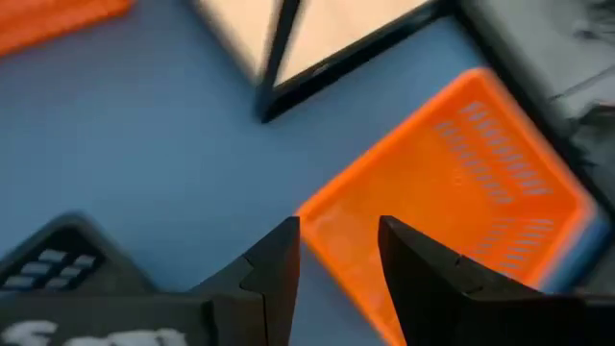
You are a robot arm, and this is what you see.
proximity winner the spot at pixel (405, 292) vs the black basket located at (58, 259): the spot at pixel (405, 292)
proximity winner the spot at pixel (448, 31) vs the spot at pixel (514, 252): the spot at pixel (514, 252)
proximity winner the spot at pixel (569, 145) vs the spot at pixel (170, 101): the spot at pixel (170, 101)
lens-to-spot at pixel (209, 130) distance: 7.9 in
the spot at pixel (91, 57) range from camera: 7.4 in
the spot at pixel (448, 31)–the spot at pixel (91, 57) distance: 10.6 in
